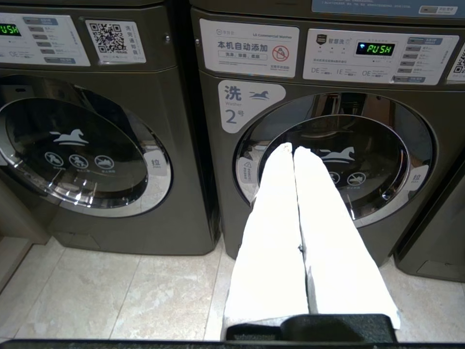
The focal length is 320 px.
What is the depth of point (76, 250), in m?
1.359
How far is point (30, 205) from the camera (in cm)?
111.9
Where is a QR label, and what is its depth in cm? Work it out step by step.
Location: (116, 38)
Edge pixels: (93, 42), (140, 41)
Apparent size = √((140 - 93)² + (42 - 41)²) = 47 px
Real size ≈ 9.6 cm
Distance = focal length · real size / apparent size = 320 · 9.6 / 47 = 65.4 cm
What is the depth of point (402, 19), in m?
0.557
